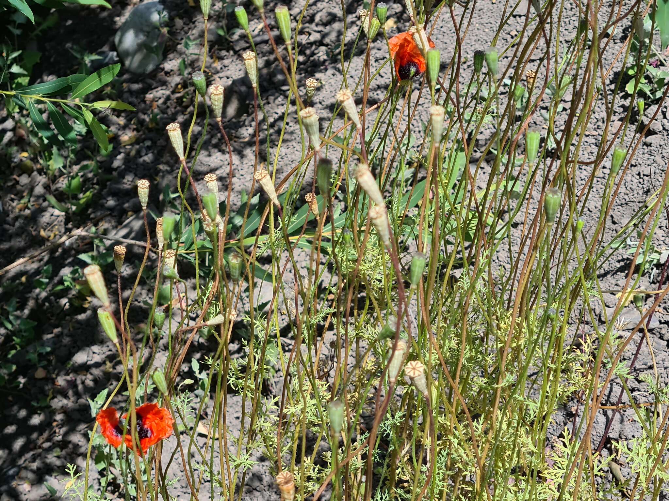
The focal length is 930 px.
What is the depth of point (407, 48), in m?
0.514
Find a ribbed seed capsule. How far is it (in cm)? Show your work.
Location: (311, 127)
Edge pixels: (306, 107), (318, 151)
Span in pixels = sqrt((318 - 306)**2 + (151 - 107)**2) = 46 px
Actual span ~ 1.9 cm
Distance = focal length * actual span / span in pixels = 930 * 1.9 / 46 = 38.4 cm
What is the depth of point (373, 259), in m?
0.591
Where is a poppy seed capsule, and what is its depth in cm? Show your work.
Location: (381, 224)
Edge pixels: (375, 205), (388, 248)
Span in pixels = sqrt((388 - 375)**2 + (248 - 205)**2) = 45 px
Actual span ~ 1.7 cm
Distance = focal length * actual span / span in pixels = 930 * 1.7 / 45 = 35.1 cm
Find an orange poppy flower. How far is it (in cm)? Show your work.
Location: (146, 426)
Edge pixels: (100, 427), (173, 423)
Span in pixels = sqrt((173 - 100)**2 + (427 - 423)**2) = 73 px
Actual span ~ 3.8 cm
Distance = focal length * actual span / span in pixels = 930 * 3.8 / 73 = 48.4 cm
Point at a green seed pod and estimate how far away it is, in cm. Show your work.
Location: (284, 22)
Edge pixels: (280, 5), (287, 44)
Span in pixels = sqrt((287 - 280)**2 + (44 - 5)**2) = 40 px
Actual span ~ 1.8 cm
Distance = focal length * actual span / span in pixels = 930 * 1.8 / 40 = 41.9 cm
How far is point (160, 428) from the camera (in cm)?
47.4
